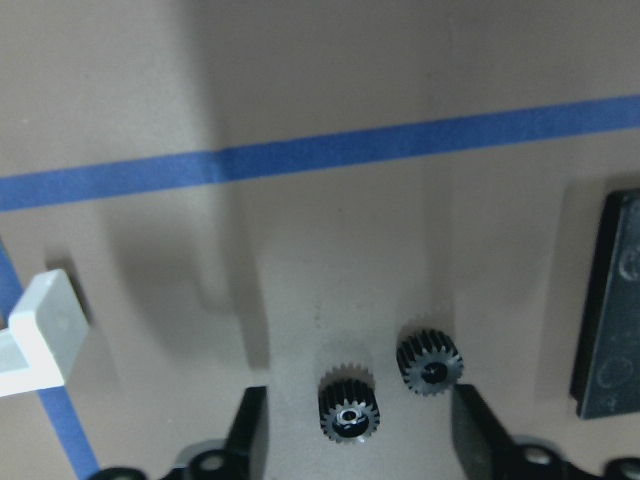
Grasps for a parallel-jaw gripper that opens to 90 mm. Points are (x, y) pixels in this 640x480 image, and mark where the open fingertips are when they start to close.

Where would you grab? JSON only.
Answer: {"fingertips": [[323, 448], [375, 365]]}

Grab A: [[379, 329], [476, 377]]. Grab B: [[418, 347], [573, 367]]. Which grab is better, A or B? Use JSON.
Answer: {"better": "A", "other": "finger_hits_object"}

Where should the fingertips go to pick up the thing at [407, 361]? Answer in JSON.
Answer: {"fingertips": [[369, 362], [487, 352]]}

